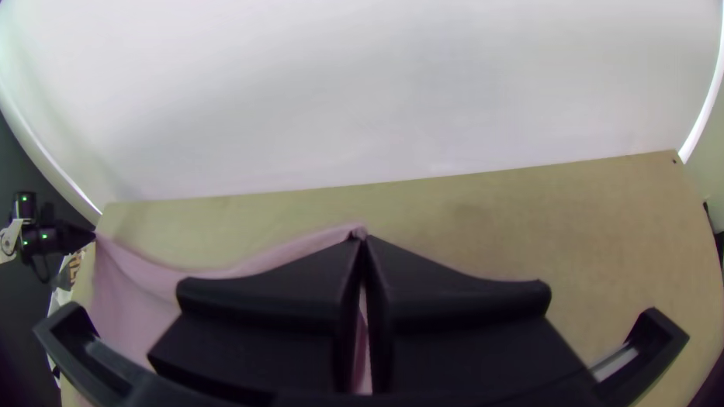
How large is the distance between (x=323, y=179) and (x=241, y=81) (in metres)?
0.19

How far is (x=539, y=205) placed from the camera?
196mm

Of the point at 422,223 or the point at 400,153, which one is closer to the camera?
the point at 422,223

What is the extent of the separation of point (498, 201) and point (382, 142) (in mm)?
177

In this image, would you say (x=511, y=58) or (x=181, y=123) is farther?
(x=181, y=123)

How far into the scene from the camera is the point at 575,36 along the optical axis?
171mm

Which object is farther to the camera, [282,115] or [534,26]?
[282,115]

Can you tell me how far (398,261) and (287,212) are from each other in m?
0.23

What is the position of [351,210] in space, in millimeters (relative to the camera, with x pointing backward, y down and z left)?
(-258, 7, 10)

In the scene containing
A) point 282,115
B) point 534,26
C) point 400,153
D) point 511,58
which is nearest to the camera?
point 534,26

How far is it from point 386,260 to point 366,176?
12.95 inches

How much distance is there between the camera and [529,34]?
0.19 metres

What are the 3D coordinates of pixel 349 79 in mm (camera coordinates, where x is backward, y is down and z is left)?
(-266, -134, 14)

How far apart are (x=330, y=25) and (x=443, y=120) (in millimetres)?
172

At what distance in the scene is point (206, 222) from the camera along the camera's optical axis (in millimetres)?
316

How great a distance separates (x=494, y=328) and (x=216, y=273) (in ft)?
0.93

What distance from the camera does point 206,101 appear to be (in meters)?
0.30

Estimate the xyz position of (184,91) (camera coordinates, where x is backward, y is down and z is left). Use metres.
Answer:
(-0.288, -0.148, 0.251)

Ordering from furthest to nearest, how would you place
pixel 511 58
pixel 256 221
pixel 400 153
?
pixel 400 153, pixel 256 221, pixel 511 58

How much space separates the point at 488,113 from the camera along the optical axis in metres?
0.28

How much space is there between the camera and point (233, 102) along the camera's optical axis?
303mm

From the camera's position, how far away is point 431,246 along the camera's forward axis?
21.2cm

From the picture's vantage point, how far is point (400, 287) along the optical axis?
0.05m
